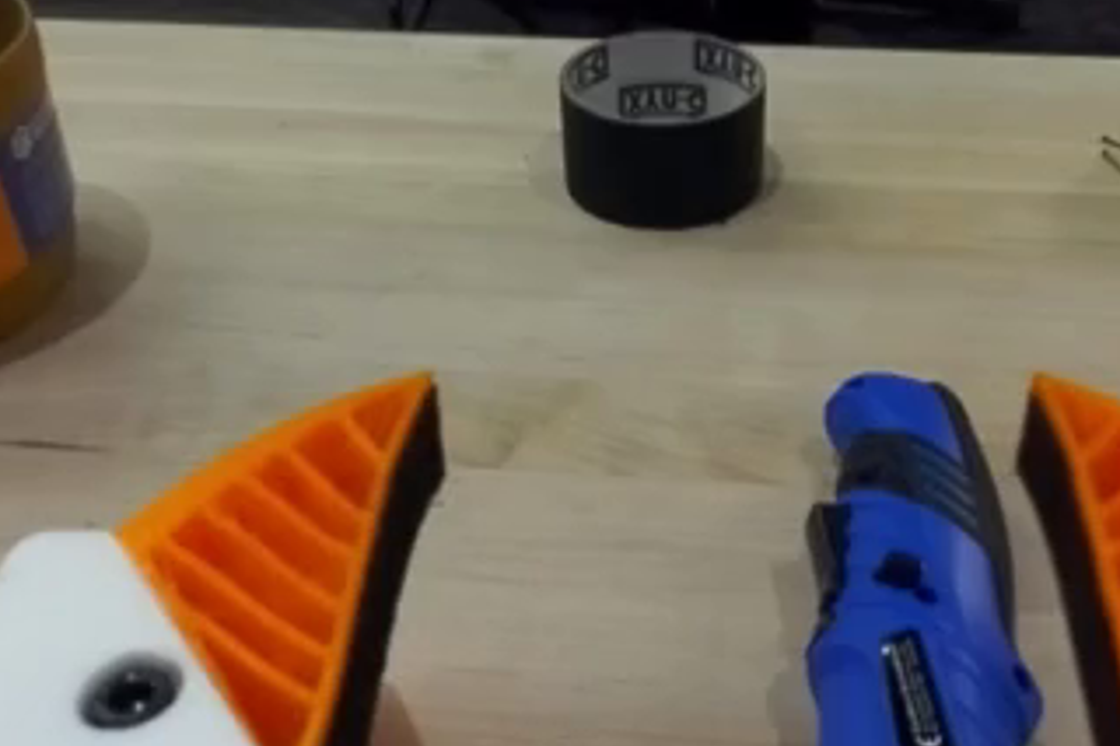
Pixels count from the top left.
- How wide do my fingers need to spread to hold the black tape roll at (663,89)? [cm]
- approximately 7.8 cm
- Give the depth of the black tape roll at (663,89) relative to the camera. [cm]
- approximately 53.7 cm
